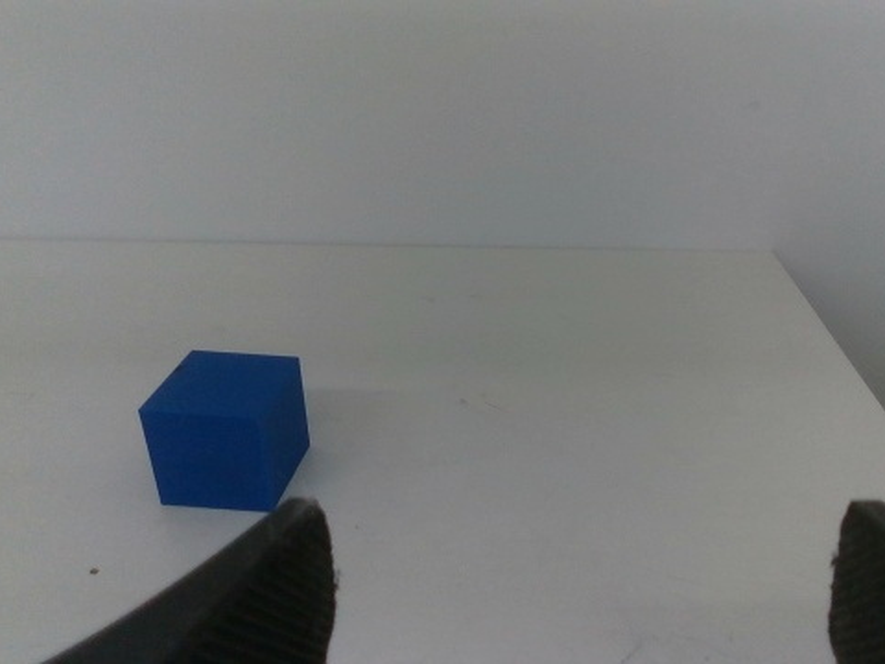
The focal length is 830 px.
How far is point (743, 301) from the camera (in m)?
0.575
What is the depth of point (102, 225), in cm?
63.4
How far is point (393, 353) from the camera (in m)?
0.499
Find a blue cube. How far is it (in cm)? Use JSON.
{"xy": [222, 415], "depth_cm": 34.8}
